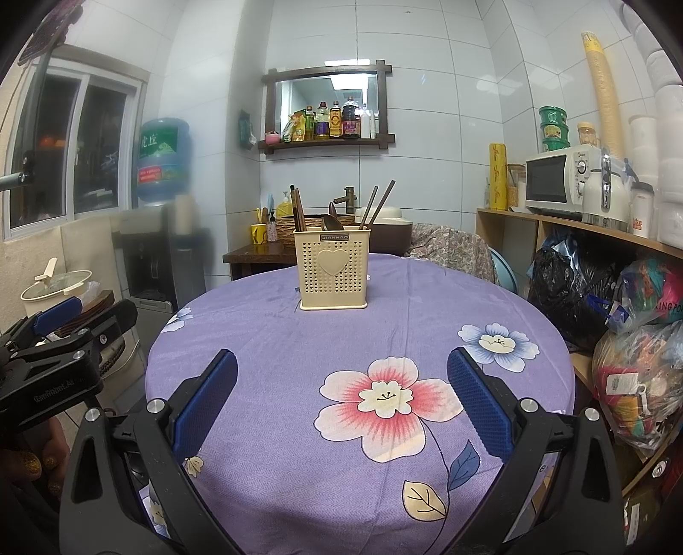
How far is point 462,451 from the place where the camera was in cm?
18.4

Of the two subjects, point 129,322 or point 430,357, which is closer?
point 129,322

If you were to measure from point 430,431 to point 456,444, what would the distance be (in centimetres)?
3.1

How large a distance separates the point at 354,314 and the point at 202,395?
42.1cm

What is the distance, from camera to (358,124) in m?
1.225

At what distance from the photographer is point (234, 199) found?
1185 millimetres

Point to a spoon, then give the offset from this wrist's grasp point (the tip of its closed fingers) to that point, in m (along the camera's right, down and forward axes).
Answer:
(330, 222), offset (-0.024, -0.139, 0.374)

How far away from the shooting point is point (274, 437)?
214mm

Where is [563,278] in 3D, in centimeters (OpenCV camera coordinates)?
(66.8, 0.8, 58.3)

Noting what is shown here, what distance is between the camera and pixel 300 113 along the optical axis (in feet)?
4.123

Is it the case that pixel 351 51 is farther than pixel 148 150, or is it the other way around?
pixel 351 51

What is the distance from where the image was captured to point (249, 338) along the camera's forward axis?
1.314 ft

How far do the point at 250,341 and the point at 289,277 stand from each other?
0.343 meters

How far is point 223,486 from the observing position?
0.149 m

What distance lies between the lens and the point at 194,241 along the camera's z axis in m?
0.993

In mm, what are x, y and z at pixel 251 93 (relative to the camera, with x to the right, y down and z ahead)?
(-516, -1031, 1162)

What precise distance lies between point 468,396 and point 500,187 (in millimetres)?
1379

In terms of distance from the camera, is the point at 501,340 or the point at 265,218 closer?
the point at 501,340
